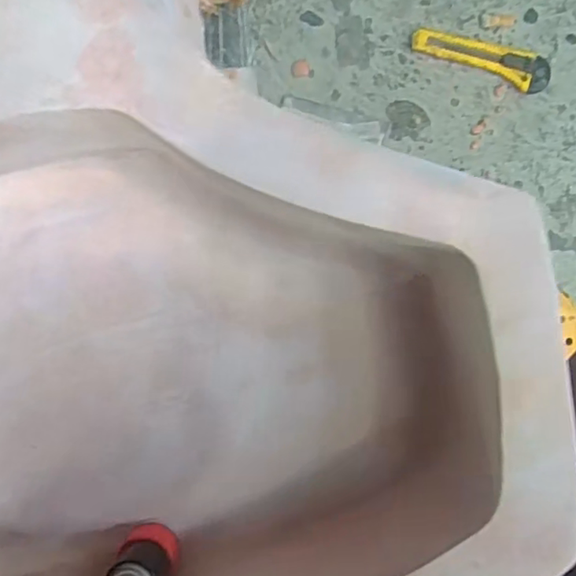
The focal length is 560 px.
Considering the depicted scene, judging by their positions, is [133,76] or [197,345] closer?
[133,76]

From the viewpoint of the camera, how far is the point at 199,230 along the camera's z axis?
0.290 m

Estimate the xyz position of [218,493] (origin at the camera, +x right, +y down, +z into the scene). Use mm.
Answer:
(-37, 108, 296)

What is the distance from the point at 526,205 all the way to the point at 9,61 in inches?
7.89

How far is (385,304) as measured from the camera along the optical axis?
0.287 m

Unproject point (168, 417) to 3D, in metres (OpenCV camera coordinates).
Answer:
(-0.062, 0.068, 0.295)

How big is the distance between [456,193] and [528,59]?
1.504 feet

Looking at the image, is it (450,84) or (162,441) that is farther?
(450,84)

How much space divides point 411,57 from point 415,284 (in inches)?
15.82

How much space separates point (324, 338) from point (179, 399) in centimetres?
8.2

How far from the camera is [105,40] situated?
0.211 metres

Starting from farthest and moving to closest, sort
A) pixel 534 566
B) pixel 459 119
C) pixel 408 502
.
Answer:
pixel 459 119 → pixel 408 502 → pixel 534 566

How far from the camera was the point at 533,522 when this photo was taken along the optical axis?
20.8 cm

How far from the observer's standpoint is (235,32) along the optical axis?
393 mm

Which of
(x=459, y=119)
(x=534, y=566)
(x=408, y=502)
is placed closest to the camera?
(x=534, y=566)

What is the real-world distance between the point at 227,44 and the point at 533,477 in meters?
0.320

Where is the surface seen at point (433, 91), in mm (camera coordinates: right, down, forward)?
(154, -208, 600)

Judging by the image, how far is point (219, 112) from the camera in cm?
21.3

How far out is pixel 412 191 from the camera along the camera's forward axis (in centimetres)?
20.9

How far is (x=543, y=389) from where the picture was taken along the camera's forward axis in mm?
207

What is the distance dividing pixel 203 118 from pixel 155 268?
10.3 centimetres

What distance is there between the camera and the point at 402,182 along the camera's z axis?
0.686ft

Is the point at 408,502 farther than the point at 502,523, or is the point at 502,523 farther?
the point at 408,502
